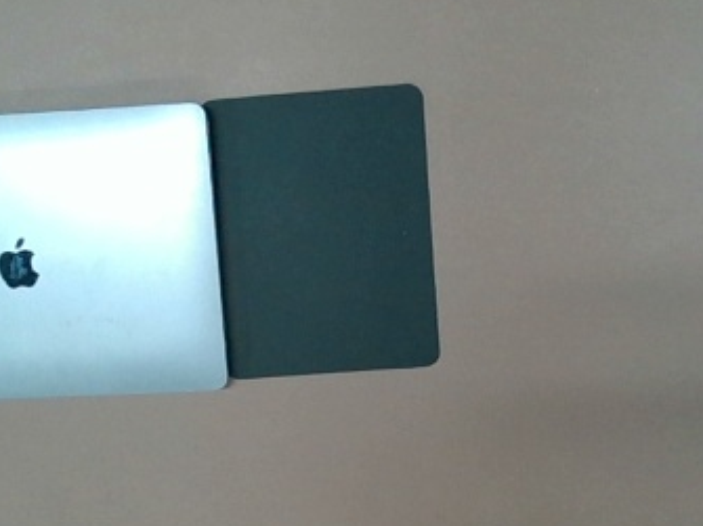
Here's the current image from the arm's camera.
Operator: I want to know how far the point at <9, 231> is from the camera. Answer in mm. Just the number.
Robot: 617
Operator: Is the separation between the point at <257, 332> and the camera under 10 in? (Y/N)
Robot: N.
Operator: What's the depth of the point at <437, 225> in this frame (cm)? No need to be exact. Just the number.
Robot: 60
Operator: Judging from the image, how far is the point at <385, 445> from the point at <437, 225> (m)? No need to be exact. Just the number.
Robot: 0.17
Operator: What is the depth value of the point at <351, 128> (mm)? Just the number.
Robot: 602
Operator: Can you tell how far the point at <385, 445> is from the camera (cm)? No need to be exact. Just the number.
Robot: 62
